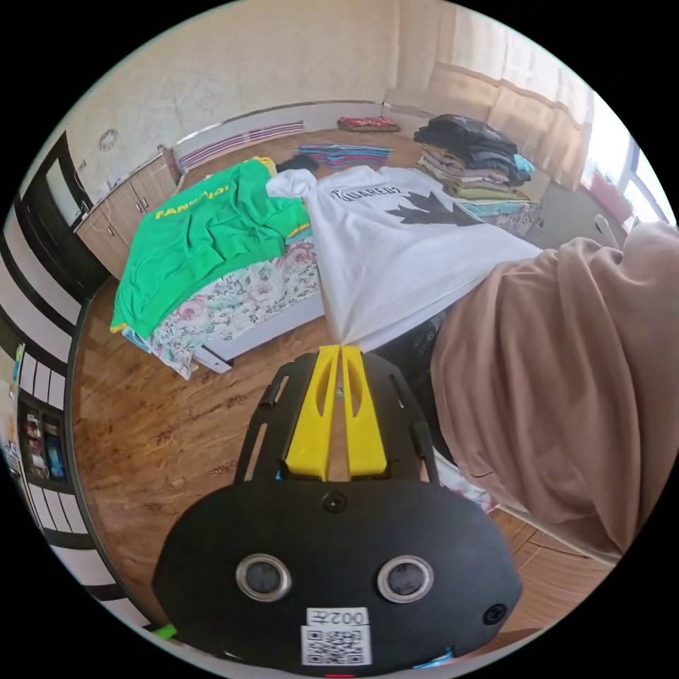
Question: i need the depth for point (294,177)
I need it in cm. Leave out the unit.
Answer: 52.1

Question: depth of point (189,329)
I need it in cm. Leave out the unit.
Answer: 64.9

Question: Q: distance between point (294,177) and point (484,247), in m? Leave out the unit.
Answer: 0.614

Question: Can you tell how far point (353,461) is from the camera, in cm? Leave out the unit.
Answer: 6.2

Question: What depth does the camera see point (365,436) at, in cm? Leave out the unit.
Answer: 7.0

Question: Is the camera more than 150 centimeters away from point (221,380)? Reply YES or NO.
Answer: NO

